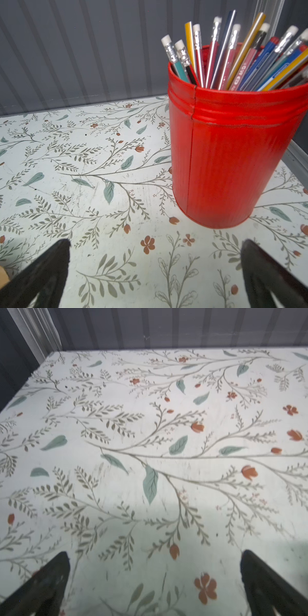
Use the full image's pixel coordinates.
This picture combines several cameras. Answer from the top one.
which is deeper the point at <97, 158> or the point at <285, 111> The point at <97, 158>
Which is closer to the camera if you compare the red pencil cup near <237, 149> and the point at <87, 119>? The red pencil cup near <237, 149>
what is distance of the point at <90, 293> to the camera Approx. 6.8 in
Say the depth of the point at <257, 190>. Approx. 6.3 in
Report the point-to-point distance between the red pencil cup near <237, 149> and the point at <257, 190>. Approx. 2.5 in
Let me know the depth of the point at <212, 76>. Approx. 6.4 in
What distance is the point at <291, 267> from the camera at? Approx. 6.7 in
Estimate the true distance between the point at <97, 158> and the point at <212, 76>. Approx. 8.6 in
